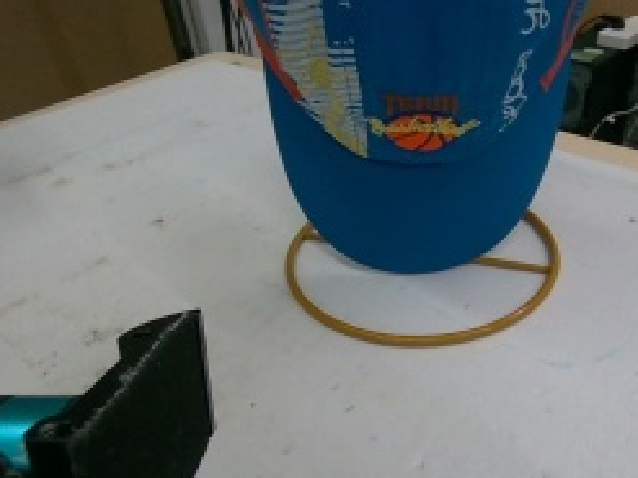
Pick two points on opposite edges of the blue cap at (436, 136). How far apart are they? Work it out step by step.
True size ≈ 14.0 cm
Edges: (277, 136), (554, 136)
Size in pixels = 554 − 277 = 277 px
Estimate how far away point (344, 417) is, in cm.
24.3
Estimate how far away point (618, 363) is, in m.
0.254
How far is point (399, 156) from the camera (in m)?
0.253
